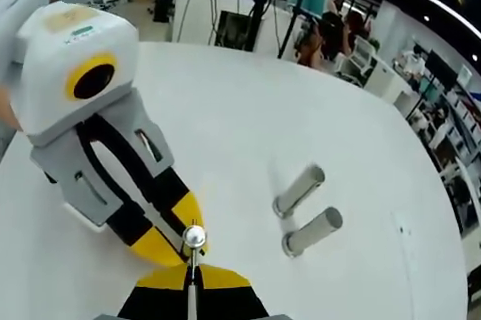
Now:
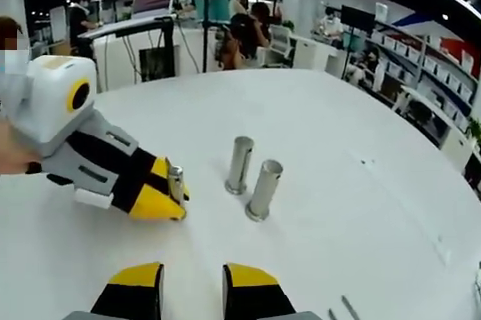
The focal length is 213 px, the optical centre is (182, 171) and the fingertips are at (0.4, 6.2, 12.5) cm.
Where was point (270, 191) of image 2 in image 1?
[317, 237]
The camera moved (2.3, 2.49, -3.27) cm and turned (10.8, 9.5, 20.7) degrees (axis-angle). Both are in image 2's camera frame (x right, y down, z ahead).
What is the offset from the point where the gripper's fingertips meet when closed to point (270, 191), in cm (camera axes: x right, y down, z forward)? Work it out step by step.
In image 1: (317, 237)
Lens distortion: large, but it has little effect on this depth
Corrected for the turn = (317, 237) rotated by (-10.8, -9.5, -20.7) degrees = (298, 229)
Shift in y = 229 - 191 = 38 px
Pixels from centre = 229 - 171 = 58 px
Depth = (focal length · move down - pixels from centre · move ahead) / shift = (213 · 2.49 - 58 · (-3.27)) / 38 = (530.37 - (-189.66)) / 38 = 720.03 / 38 = 18.9 cm
Right of the camera ≈ 8.3 cm
Down from the camera ≈ 2.0 cm
Offset = (right, down, depth) - fingertips = (8.3, 2.0, 18.9) - (0.4, 6.2, 12.5) = (7.9, -4.2, 6.4) cm
Between the fingers? no
